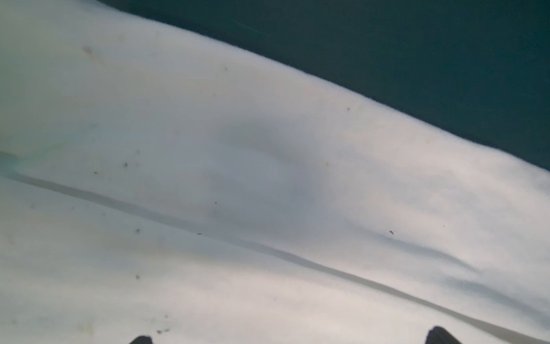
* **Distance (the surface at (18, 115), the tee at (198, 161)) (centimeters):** 9.3
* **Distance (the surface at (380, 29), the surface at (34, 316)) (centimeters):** 25.2
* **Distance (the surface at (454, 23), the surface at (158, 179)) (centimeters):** 21.9
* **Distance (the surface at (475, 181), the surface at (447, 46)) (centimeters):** 9.0
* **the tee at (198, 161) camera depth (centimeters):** 15.3
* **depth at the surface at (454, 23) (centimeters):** 18.5
